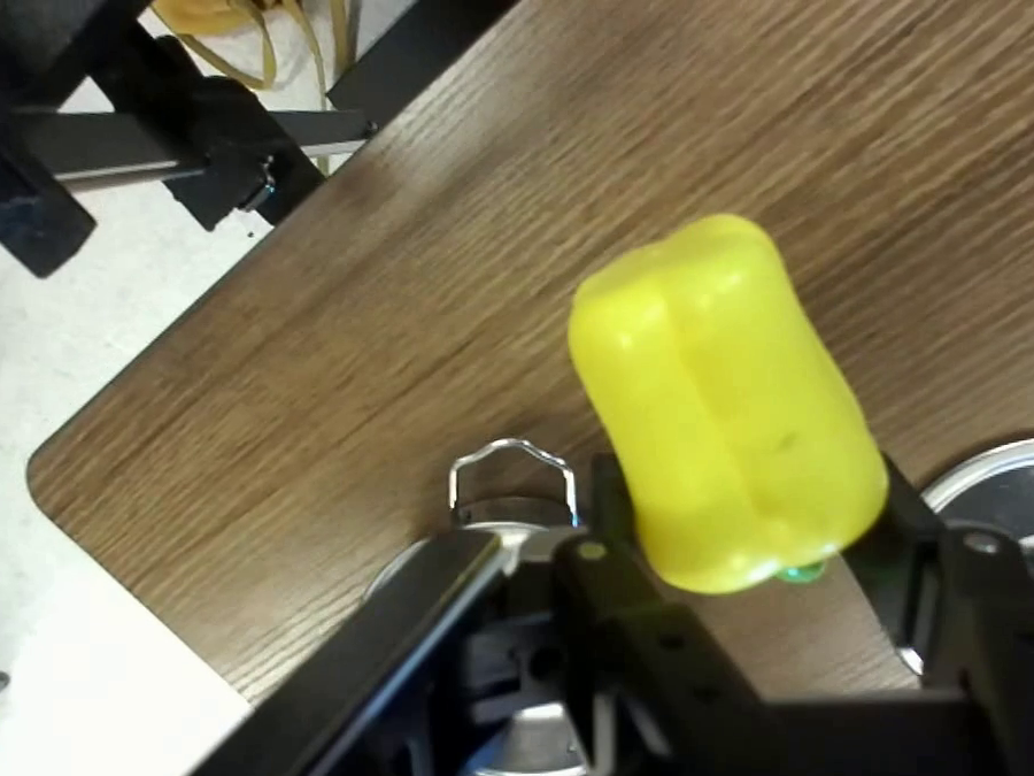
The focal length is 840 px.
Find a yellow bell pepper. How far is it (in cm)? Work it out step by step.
Location: (725, 402)
Opposite edges: (648, 245), (792, 570)
Apparent size = √((792 - 648)² + (570 - 245)²) = 355 px
True size ≈ 6.5 cm
Depth = focal length × true size / apparent size = 840 × 6.5 / 355 = 15.4 cm
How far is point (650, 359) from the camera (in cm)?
15.0
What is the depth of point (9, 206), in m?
0.154
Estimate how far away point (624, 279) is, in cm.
15.4
